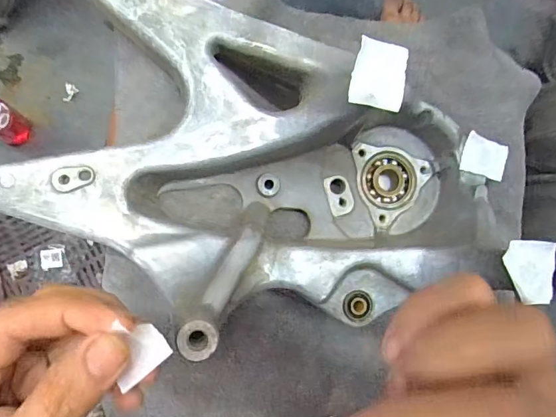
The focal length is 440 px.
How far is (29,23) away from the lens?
722 mm

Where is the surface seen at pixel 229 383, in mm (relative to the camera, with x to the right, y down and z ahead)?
(-38, 136, 337)

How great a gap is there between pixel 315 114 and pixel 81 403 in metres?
0.21

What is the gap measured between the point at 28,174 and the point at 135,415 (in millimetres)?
198

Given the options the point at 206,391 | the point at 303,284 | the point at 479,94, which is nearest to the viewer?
the point at 303,284

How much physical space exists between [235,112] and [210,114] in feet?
0.06

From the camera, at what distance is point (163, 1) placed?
0.976 ft

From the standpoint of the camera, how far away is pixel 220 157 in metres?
0.30

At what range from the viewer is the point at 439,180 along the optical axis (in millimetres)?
374

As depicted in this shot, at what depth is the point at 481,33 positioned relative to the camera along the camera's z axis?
15.43 inches

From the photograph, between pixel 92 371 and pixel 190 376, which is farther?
pixel 190 376

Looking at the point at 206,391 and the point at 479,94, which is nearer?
the point at 206,391

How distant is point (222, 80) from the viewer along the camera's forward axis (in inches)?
11.87

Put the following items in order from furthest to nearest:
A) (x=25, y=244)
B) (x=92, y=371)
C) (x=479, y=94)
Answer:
(x=25, y=244) > (x=479, y=94) > (x=92, y=371)

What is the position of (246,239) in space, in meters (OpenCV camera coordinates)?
(-0.021, 0.020, 0.279)

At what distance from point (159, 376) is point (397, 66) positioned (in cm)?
27.0

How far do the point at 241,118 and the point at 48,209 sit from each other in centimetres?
14.1

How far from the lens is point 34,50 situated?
2.403ft

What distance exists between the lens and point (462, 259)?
0.29m

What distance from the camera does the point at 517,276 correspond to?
25.4 centimetres

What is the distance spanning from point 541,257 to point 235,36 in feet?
0.77

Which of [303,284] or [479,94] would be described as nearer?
[303,284]

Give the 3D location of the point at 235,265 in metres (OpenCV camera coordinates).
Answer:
(-0.027, 0.035, 0.266)
